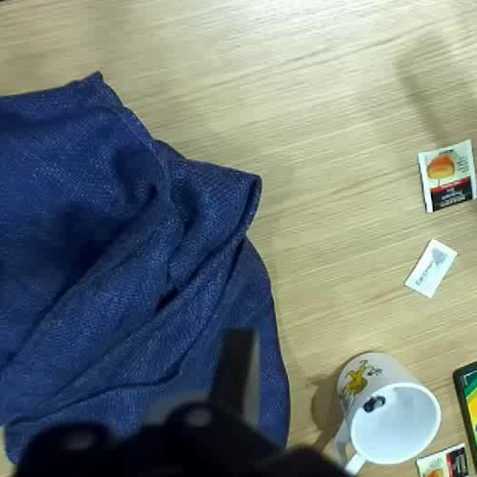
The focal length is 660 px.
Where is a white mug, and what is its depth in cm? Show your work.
Pixel: (391, 410)
Endpoints: (387, 354), (390, 463)
Size in pixels = √((390 − 387)² + (463 − 354)²) = 109 px
True size ≈ 11.4 cm
Distance = focal length × true size ÷ size in pixels = 660 × 11.4 ÷ 109 = 69.0 cm
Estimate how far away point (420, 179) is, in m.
0.683
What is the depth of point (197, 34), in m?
0.576
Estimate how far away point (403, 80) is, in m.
0.639
